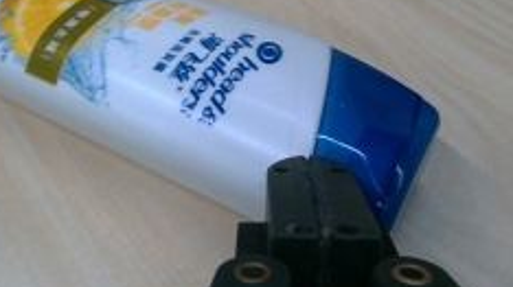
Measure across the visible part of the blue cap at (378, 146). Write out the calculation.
Actual size ≈ 2.3 cm
Edge pixels: (321, 121), (417, 164)
Size in the image = √((417 − 321)² + (164 − 121)²) = 105 px
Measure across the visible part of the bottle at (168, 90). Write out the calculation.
Actual size ≈ 5.1 cm
Edge pixels: (135, 158), (211, 3)
Size in the image = √((211 − 135)² + (158 − 3)²) = 173 px
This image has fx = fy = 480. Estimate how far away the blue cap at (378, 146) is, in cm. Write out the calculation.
Depth = focal length × actual size / size in the image = 480 × 2.3 / 105 = 10.5 cm
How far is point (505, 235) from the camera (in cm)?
12.8
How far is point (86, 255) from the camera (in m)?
0.141
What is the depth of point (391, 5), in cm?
17.7
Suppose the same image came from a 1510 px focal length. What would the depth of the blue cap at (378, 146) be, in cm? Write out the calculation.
Depth = focal length × actual size / size in the image = 1510 × 2.3 / 105 = 33.1 cm
